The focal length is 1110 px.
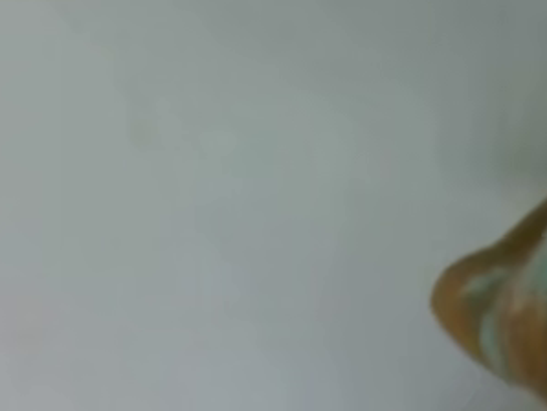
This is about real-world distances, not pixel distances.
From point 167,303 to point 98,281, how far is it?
0.042 feet

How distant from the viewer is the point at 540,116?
19.4 centimetres

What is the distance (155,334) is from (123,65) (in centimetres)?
4.8

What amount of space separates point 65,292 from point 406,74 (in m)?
0.071

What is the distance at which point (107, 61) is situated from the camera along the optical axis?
19.7 centimetres

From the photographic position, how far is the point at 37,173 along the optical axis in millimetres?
195

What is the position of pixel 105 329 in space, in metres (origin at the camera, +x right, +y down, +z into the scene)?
(-0.029, 0.021, 0.191)

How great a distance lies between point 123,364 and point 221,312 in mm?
19

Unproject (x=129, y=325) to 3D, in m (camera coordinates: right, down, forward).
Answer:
(-0.025, 0.021, 0.191)

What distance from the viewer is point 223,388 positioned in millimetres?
189

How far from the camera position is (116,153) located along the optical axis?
0.195 m

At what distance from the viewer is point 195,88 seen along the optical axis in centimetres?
19.6

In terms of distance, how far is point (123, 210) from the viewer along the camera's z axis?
19.3 centimetres

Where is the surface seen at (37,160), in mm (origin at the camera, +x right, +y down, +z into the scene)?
(-41, -8, 195)

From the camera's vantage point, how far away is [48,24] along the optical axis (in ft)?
0.651

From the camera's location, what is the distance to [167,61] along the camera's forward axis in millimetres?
197

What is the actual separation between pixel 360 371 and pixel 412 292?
0.016 metres

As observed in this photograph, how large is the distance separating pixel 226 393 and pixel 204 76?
0.181 feet
